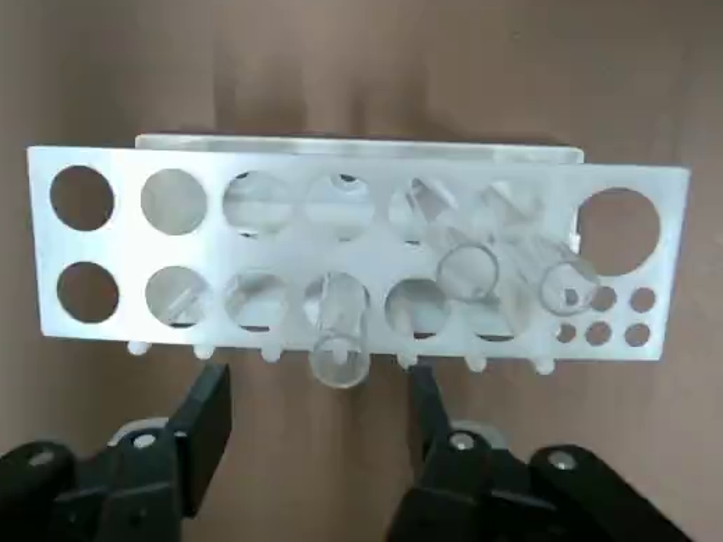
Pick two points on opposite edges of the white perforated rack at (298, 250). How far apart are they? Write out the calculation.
Real span ≈ 22.1 cm
Edge pixels: (34, 239), (675, 265)
Span in the image = √((675 − 34)² + (265 − 239)²) = 642 px
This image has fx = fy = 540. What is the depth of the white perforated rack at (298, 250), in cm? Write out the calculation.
Depth = focal length × real span / span in the image = 540 × 22.1 / 642 = 18.6 cm
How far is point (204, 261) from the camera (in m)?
0.187
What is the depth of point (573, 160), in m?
0.265
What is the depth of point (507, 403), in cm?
30.0
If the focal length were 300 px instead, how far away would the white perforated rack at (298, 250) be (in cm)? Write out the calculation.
Depth = focal length × real span / span in the image = 300 × 22.1 / 642 = 10.3 cm
